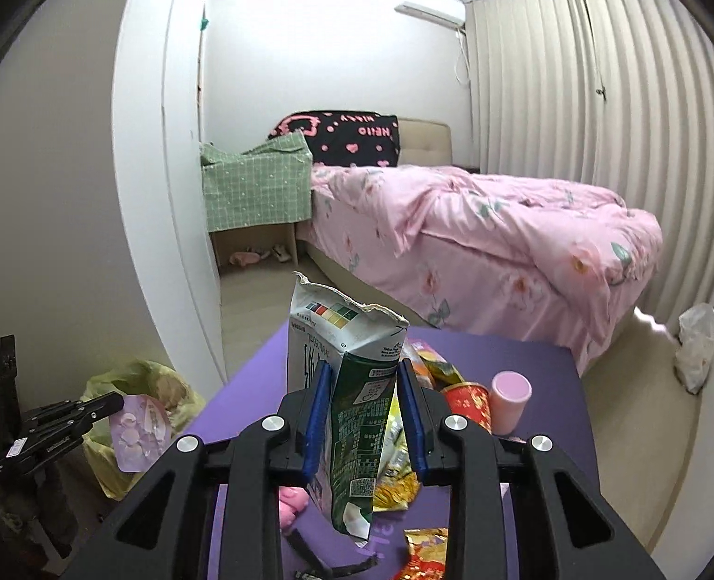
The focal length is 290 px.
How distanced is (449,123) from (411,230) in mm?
2313

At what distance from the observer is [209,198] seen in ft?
5.08

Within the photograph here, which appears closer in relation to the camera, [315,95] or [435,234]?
[435,234]

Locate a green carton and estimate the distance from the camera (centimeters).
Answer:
[357, 403], 11.1 centimeters

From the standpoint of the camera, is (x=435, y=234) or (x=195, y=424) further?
(x=435, y=234)

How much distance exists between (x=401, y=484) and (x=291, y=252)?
6.470 ft

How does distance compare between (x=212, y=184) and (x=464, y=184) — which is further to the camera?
(x=212, y=184)

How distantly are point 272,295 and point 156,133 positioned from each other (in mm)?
1238

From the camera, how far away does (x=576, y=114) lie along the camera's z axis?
4.601 ft

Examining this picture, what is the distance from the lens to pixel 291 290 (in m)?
1.71

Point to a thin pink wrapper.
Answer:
[139, 427]

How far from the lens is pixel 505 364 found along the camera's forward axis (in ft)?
1.32

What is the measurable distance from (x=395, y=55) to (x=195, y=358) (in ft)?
8.98

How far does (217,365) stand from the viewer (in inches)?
37.54

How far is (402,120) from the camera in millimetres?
2143

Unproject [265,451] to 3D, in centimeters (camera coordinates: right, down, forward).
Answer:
(-2.4, 4.1, 6.3)

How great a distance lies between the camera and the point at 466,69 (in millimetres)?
2209

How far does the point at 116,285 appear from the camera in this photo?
350 millimetres

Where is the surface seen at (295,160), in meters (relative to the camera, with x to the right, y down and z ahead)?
(-0.391, -0.823, 1.676)
